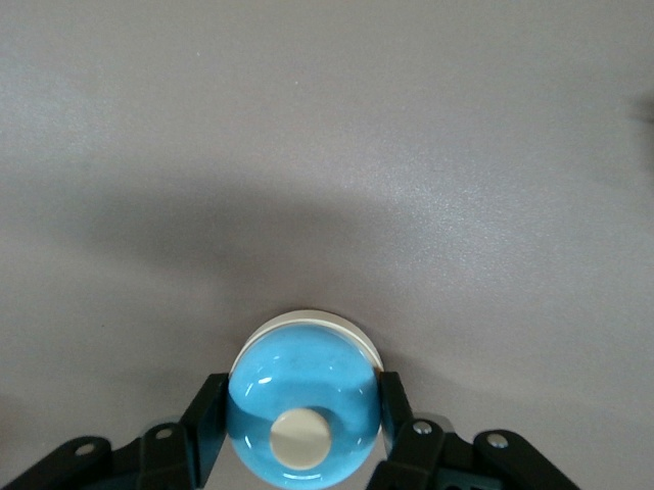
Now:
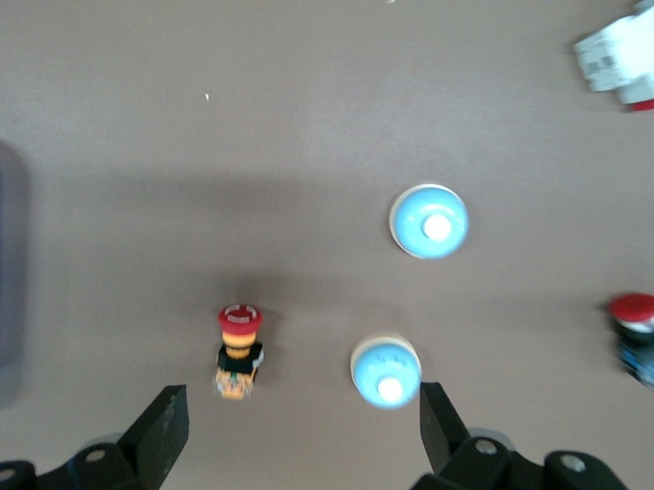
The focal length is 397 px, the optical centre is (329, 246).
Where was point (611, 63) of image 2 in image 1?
out of view
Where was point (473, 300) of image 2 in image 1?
out of view
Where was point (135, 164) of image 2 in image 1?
out of view
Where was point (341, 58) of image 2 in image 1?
[197, 35]
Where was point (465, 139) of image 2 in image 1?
[412, 241]
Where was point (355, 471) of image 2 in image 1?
out of view
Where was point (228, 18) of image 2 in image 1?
out of view
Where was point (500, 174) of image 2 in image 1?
[469, 324]
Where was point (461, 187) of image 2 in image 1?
[388, 333]
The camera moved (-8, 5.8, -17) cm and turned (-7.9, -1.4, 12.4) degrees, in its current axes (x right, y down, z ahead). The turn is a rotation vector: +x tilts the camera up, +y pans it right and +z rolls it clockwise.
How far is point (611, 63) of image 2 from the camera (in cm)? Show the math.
Match in image 1: out of view, so can't triangulate
Depth ≈ 28.9 cm
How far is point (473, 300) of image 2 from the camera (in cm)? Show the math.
Match in image 1: out of view, so can't triangulate
Depth ≈ 36.0 cm
